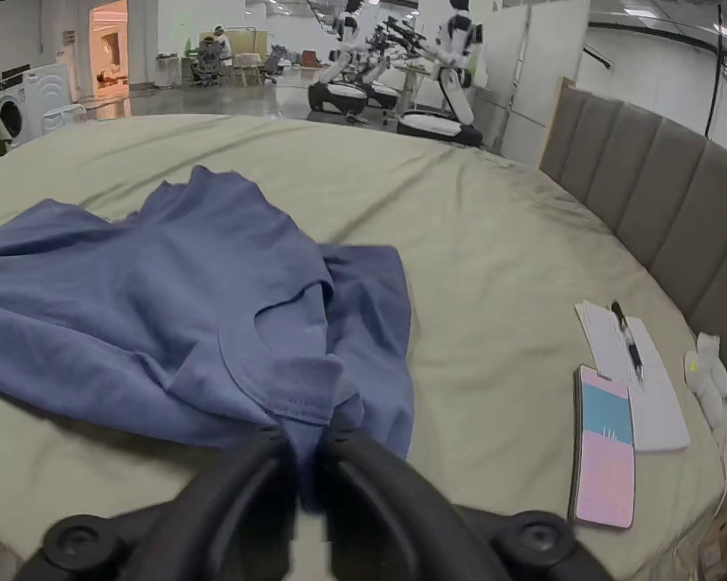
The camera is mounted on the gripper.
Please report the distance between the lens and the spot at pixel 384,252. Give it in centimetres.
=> 34.2 centimetres.
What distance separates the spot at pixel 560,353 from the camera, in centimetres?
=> 29.9 centimetres.
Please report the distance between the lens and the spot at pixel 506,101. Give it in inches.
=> 109.8 inches.
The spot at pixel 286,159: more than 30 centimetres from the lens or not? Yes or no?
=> Yes.
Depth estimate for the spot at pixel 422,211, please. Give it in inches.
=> 19.3 inches.
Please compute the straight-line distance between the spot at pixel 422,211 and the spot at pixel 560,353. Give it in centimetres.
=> 29.6 centimetres.
